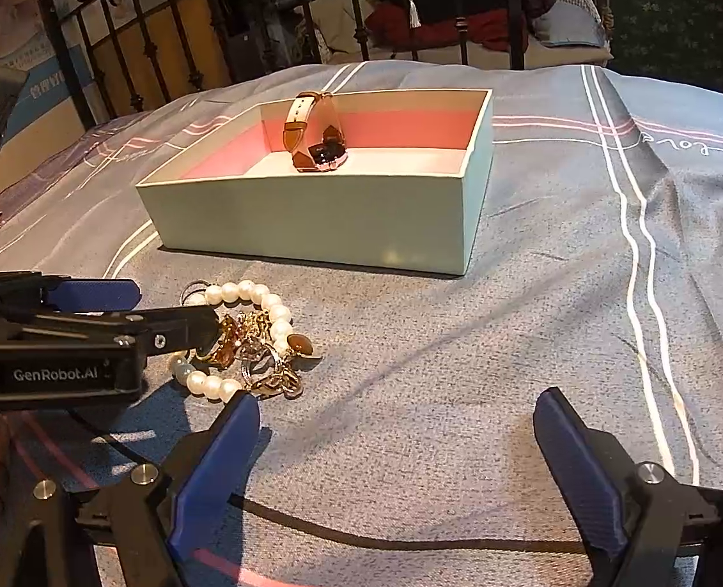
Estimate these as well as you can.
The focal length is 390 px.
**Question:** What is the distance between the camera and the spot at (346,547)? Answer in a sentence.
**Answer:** Its depth is about 8.7cm.

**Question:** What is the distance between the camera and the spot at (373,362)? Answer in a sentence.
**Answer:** Its depth is about 14.3cm.

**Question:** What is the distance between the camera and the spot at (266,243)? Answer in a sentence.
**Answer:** Its depth is about 20.1cm.

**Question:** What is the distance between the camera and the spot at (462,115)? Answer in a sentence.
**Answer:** Its depth is about 25.6cm.

